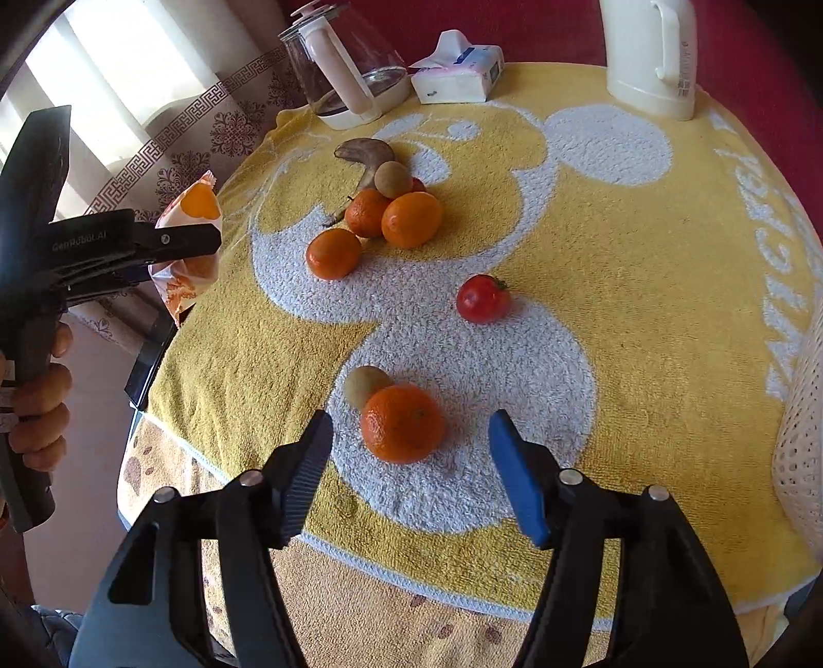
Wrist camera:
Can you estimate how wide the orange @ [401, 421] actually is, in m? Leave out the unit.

0.039

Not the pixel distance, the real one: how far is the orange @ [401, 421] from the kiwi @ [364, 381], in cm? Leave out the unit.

4.0

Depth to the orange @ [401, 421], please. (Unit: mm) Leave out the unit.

139

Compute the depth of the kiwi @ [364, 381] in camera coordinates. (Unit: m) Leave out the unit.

0.170

